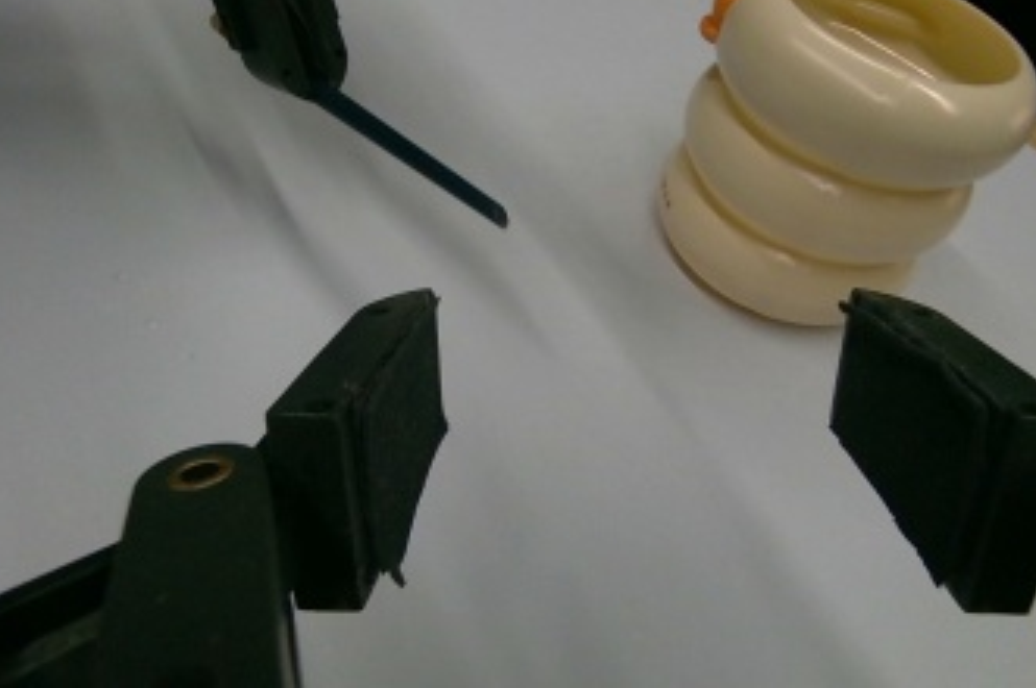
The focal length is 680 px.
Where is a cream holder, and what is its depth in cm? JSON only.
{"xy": [865, 98], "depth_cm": 18.7}
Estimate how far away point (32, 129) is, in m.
0.239
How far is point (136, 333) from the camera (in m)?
0.199
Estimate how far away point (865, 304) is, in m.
0.097
